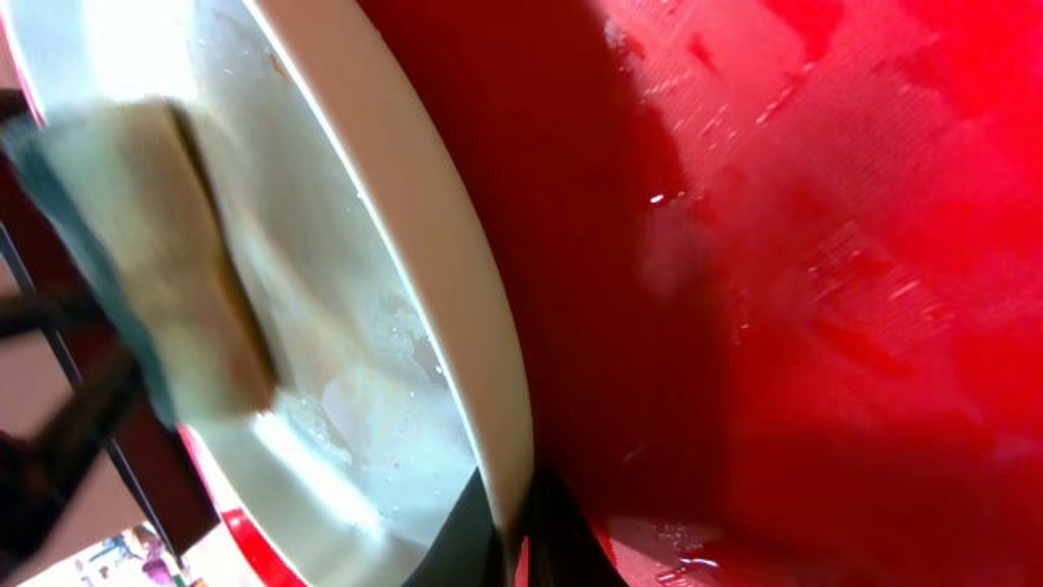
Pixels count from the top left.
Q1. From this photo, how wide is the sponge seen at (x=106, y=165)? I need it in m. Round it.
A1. Something like 0.03 m.

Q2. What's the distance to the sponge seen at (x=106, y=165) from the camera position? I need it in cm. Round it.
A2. The camera is 11 cm from the sponge seen at (x=106, y=165).

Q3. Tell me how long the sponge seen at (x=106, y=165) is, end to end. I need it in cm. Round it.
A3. It's about 8 cm long.

